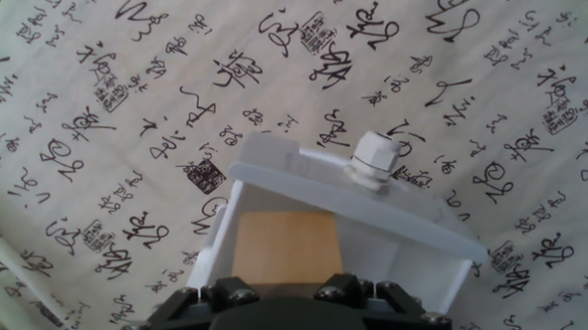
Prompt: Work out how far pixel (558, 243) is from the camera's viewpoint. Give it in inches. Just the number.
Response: 18.1

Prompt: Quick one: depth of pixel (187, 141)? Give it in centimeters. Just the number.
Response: 43.1

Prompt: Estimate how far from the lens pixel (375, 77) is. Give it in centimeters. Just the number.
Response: 41.3

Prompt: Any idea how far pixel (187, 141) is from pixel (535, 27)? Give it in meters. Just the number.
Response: 0.334

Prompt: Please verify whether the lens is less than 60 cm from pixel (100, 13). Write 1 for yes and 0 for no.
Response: 1

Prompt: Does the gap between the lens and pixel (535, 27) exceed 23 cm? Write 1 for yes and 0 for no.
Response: 1

